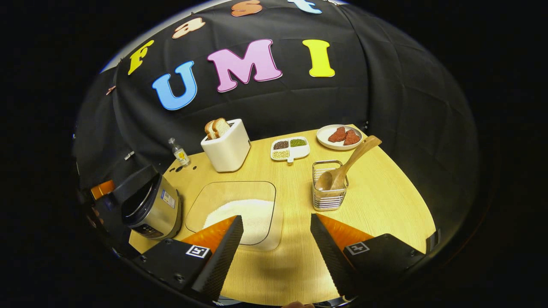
### Can you tell me which is farther away, pixel (362, 112) or the spoon at (342, 169)? Answer in a sentence.
Pixel (362, 112) is the farther one.

### I need to know which is nearer the camera, the holder at (329, 194) or pixel (266, 105). Tell me briefly.
Looks like the holder at (329, 194).

### How far does pixel (302, 237) lie from the point of view of this shot in inches? Answer in a sentence.
The camera is 10 inches from pixel (302, 237).

